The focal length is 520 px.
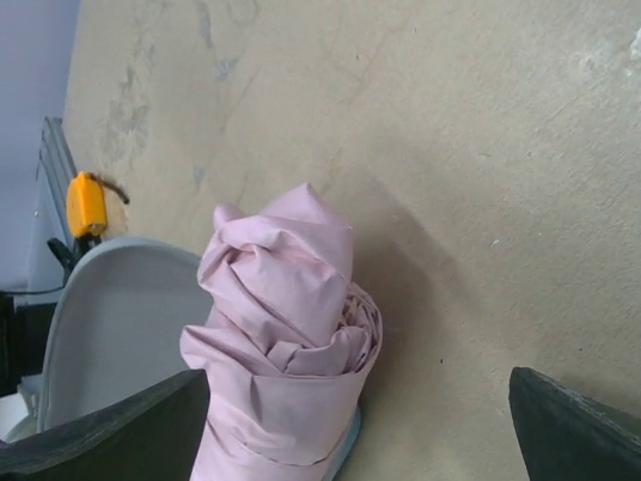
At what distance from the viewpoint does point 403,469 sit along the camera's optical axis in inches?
7.97

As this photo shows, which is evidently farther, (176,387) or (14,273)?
(14,273)

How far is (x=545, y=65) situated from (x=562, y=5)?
0.66 inches

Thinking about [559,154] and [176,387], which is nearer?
[176,387]

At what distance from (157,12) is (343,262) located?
0.312m

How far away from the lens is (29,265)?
0.782 metres

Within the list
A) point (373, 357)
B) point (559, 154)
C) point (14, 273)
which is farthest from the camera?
point (14, 273)

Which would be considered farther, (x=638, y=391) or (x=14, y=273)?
(x=14, y=273)

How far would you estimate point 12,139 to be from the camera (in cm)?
64.8

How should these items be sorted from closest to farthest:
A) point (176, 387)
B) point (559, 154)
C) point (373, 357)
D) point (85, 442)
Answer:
point (85, 442), point (176, 387), point (559, 154), point (373, 357)

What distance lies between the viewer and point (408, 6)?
0.630 feet

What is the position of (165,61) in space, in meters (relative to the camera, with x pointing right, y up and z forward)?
(-0.109, 0.127, 0.378)

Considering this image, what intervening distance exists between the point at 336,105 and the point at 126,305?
0.146m

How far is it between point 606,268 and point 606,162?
0.029 meters

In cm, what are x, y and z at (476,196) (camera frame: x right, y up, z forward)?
(5.3, 1.5, 17.1)

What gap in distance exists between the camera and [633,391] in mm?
132

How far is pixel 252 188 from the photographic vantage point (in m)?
0.288

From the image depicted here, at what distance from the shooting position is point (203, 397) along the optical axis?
0.141m

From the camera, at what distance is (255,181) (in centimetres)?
28.5

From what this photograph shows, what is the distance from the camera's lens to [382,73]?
0.204m

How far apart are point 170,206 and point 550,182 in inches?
11.39

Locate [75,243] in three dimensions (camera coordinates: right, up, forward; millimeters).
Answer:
(-243, -3, 537)

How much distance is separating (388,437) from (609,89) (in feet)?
0.495
